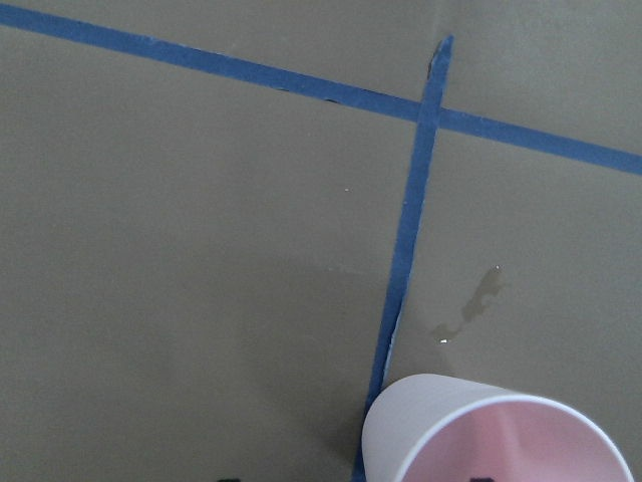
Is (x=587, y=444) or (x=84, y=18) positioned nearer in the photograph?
(x=587, y=444)

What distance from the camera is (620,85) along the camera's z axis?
23.5 cm

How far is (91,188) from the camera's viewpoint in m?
0.204

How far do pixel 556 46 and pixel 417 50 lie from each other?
7.2 cm

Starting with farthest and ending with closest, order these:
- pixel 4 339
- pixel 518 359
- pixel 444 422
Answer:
pixel 518 359, pixel 4 339, pixel 444 422

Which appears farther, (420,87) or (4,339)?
(420,87)

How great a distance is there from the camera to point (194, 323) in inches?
8.06

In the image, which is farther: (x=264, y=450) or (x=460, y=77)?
(x=460, y=77)

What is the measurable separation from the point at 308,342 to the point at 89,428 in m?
0.099

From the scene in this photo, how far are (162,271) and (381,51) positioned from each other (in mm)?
145

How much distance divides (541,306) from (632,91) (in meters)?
0.120

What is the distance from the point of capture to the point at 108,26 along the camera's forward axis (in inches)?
8.29

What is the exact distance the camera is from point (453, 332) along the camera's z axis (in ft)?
0.710

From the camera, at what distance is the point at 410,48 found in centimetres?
22.5

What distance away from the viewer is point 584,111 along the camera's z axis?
0.232m

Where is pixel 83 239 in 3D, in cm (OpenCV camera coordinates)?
(-10.3, -0.2, 20.2)

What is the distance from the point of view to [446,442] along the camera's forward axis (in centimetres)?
21.0

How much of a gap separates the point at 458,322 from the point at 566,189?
0.085 metres

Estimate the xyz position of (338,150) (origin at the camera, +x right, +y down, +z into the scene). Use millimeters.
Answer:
(8, -44, 217)

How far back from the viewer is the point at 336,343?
0.211 metres

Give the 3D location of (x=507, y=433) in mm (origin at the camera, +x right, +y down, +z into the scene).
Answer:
(81, 83, 205)

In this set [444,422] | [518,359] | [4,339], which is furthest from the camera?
[518,359]

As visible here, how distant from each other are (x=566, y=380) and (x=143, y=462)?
7.67 inches
